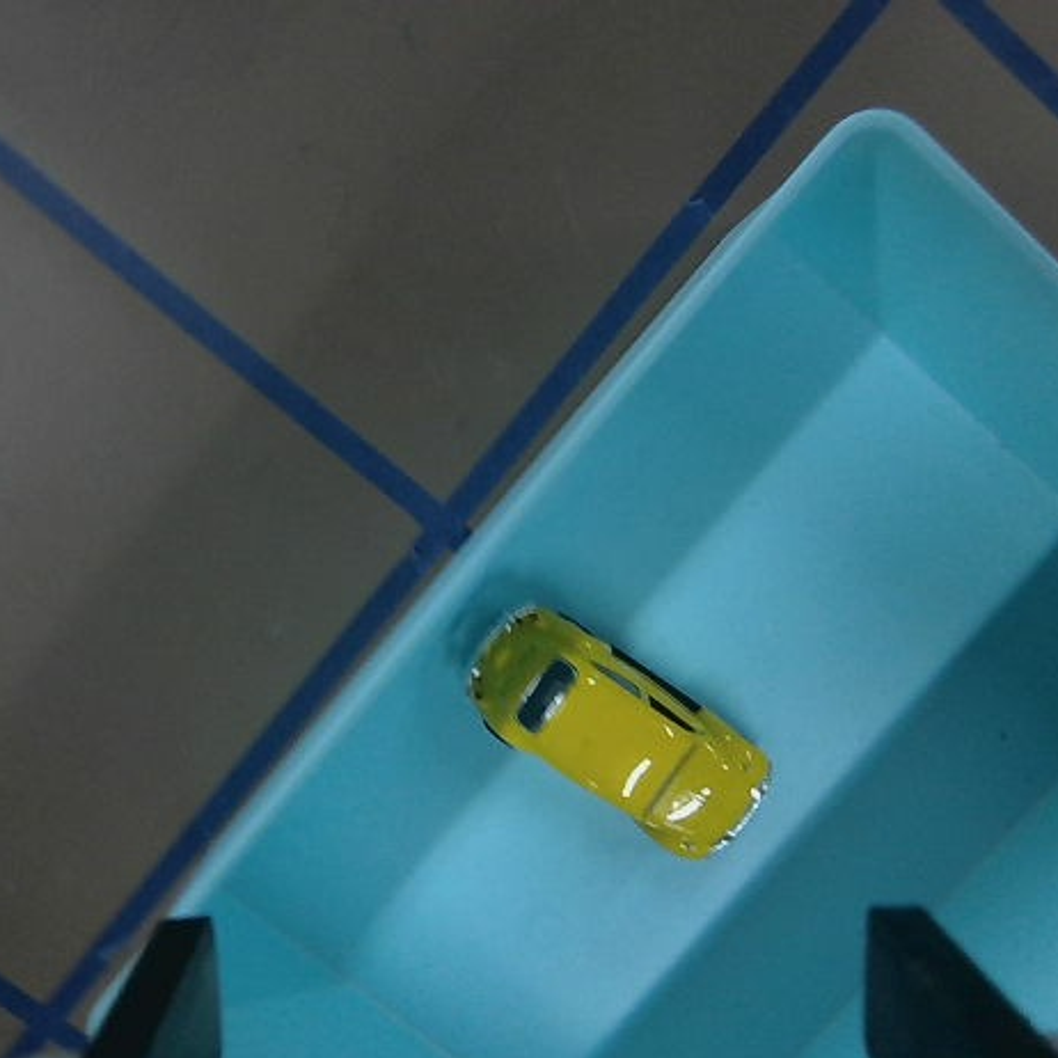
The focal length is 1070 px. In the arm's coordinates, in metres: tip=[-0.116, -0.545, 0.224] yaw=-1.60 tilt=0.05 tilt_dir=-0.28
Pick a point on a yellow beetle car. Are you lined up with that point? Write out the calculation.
Yellow beetle car: at (571, 699)
Where the gripper would land: (487, 684)
Error right in the picture ≈ 0.027 m
Error up in the picture ≈ -0.004 m
Picture right, in the arm's axes = (cos(yaw), sin(yaw)) = (cos(-1.60), sin(-1.60)) = (-0.029, -1.000)
Picture up, in the arm's axes = (-sin(yaw), cos(yaw)) = (1.000, -0.029)
Move = error right × picture right + error up × picture up = 0.027 × (-0.029, -1.000) + (-0.004) × (1.000, -0.029) = (-0.005, -0.027) m
Goal = tip + move = (-0.116, -0.545) + (-0.005, -0.027) = (-0.121, -0.572) m
Distance to move = √((-0.005)² + (-0.027)²) = 0.027 m
Lined up (within 0.02 m)? 0.027 ≥ 0.02, so no
